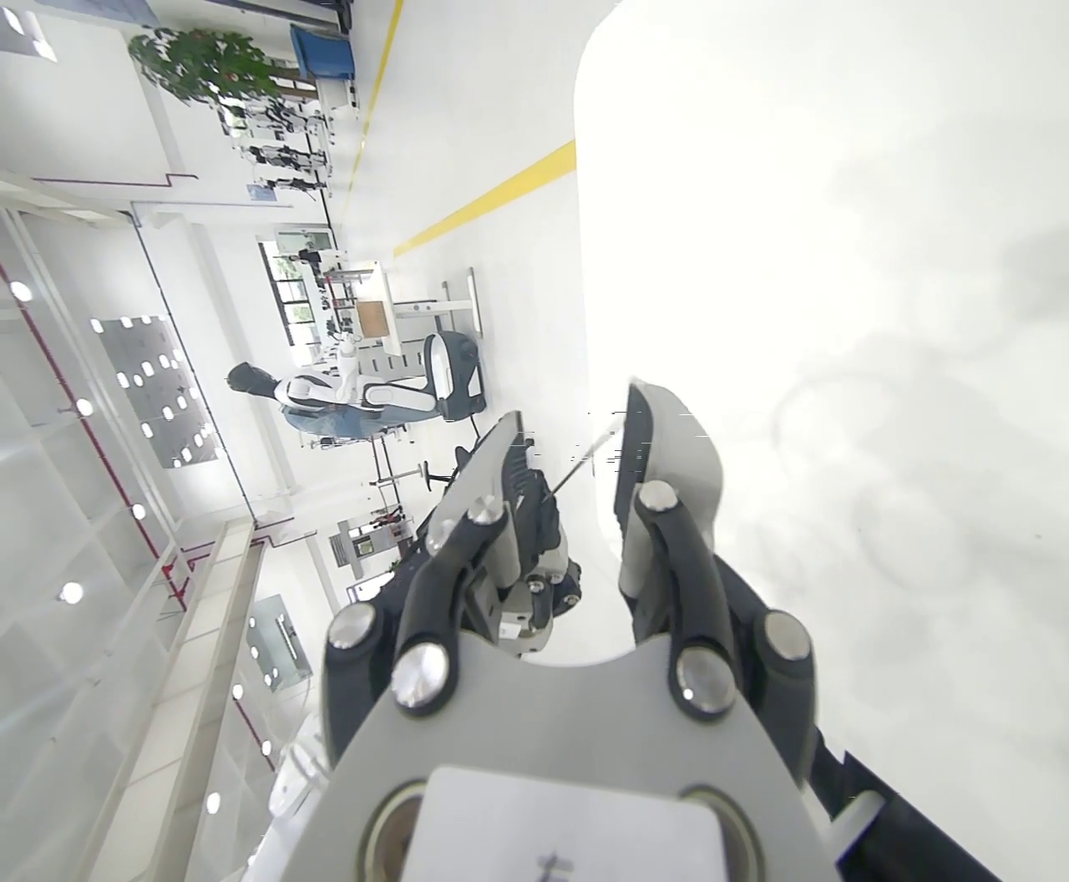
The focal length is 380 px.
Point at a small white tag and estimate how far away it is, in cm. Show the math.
Position in the image: (484, 825)
Opposite edges: (417, 824), (718, 824)
Span in the image = 718 − 417 = 301 px
Real span ≈ 3.6 cm
Depth = focal length × real span ÷ span in the image = 380 × 3.6 ÷ 301 = 4.5 cm
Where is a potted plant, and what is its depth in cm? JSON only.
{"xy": [202, 65], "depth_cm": 360.9}
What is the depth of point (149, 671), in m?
4.25
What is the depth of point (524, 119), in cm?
165.0
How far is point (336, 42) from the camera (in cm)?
386.1
